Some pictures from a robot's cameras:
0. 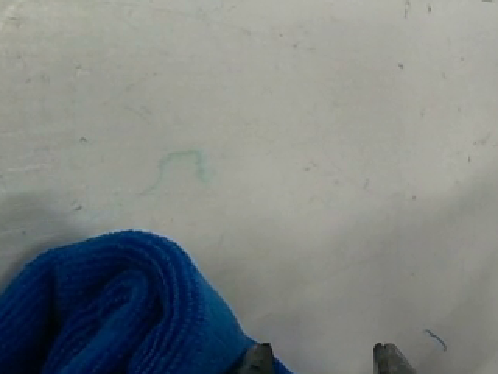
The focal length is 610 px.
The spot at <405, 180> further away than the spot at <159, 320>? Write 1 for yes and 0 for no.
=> 1
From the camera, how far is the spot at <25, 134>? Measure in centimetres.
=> 12.5 centimetres.
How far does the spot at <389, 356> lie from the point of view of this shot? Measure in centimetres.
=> 12.6 centimetres.
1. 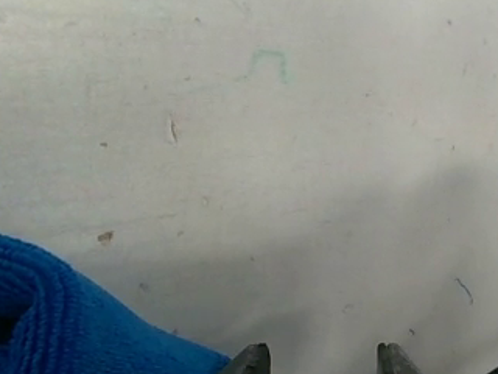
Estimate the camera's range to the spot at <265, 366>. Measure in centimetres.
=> 13.4 centimetres.
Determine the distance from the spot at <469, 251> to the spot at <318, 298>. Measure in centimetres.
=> 10.3 centimetres.
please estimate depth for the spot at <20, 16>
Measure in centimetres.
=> 12.6 centimetres.
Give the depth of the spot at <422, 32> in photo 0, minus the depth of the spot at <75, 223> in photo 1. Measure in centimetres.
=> 8.2 centimetres.
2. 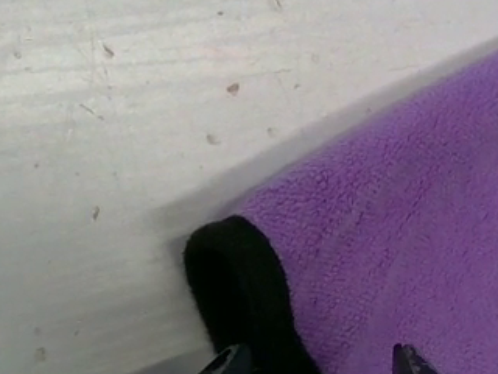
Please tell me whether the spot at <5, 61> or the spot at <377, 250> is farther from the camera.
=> The spot at <377, 250>.
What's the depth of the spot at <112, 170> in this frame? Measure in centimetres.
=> 16.1 centimetres.
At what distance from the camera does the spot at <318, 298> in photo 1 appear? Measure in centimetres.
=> 19.1 centimetres.
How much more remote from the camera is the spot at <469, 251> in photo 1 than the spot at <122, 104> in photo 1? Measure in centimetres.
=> 11.9 centimetres.
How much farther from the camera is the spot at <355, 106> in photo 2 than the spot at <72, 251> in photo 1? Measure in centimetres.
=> 5.5 centimetres.
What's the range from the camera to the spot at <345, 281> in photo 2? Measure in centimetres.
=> 17.3 centimetres.
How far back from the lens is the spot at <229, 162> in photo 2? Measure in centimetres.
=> 17.3 centimetres.
